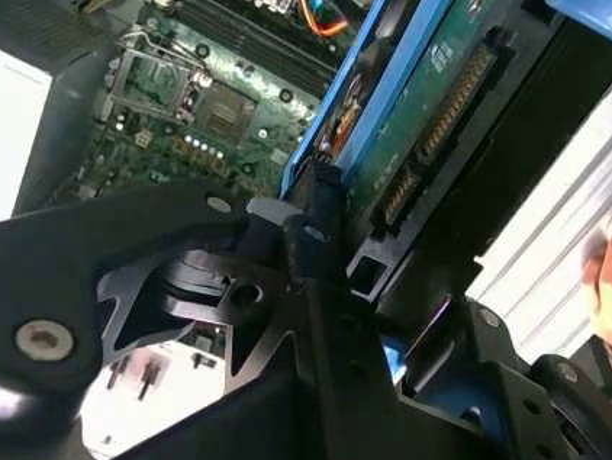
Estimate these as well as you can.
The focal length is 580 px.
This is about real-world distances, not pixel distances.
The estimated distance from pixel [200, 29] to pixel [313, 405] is 43.0 cm.
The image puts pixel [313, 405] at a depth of 7.3 cm.
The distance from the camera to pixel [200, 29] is 45.5 cm.
